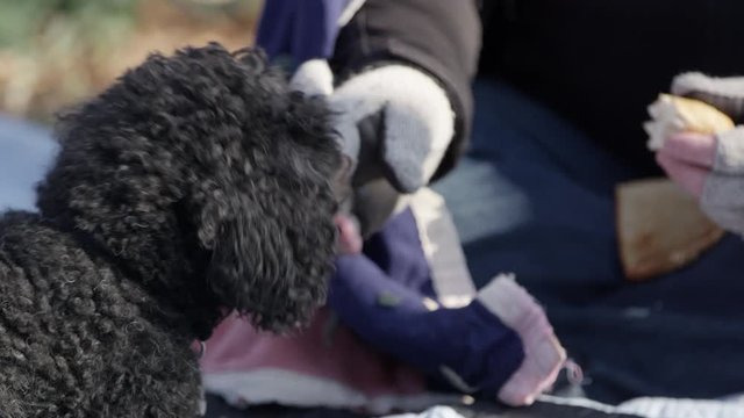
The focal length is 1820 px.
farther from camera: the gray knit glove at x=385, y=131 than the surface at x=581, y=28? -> No.
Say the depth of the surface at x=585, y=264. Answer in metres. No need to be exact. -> 1.50 metres.
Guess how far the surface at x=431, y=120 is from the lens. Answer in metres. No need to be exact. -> 1.31 metres.
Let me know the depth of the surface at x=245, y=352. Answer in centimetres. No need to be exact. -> 138 centimetres.
